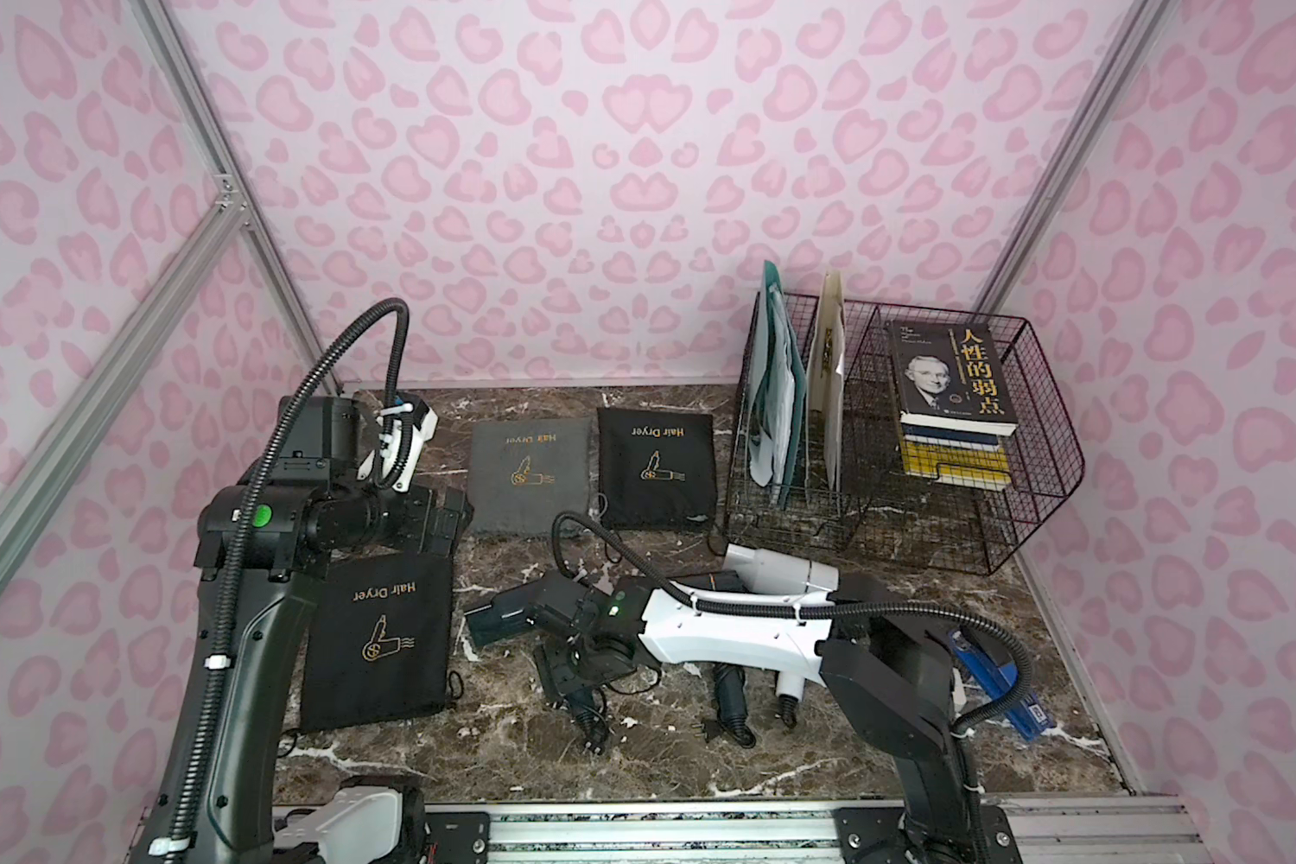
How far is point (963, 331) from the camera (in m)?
0.983
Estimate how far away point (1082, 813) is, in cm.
78.5
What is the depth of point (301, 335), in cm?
114.4
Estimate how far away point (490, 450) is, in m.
1.140
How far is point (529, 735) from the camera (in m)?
0.835
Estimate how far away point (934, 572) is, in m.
0.979
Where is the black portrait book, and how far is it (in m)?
(950, 376), 0.933 m
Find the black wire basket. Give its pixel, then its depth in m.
(965, 410), 0.883 m
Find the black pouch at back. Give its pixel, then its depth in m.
(655, 467), 1.105 m
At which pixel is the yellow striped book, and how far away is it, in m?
(923, 447), 0.984 m
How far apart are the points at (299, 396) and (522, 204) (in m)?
0.661
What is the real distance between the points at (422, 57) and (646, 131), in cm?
31.4
